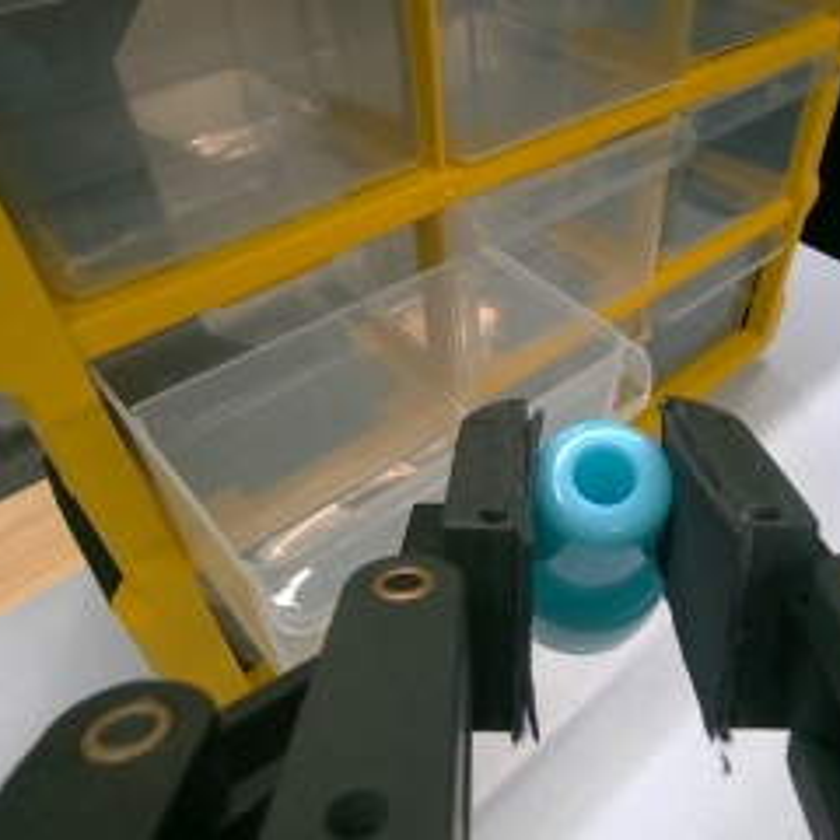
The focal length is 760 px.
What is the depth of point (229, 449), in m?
0.219
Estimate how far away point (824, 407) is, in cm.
47.3
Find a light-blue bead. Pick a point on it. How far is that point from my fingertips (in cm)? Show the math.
Where the fingertips would meet: at (583, 463), depth ≈ 11.2 cm
Light-blue bead: at (603, 481), depth ≈ 9.7 cm
Forward = object depth - fingertip depth = 9.7 - 11.2 = -1.5 cm
Right of the fingertips ≈ 0.1 cm
Down from the fingertips ≈ 0.1 cm
Total distance = √(forward² + right² + down²) = √((-1.5)² + 0.1² + 0.1²) = 1.5 cm
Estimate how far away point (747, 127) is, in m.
0.361
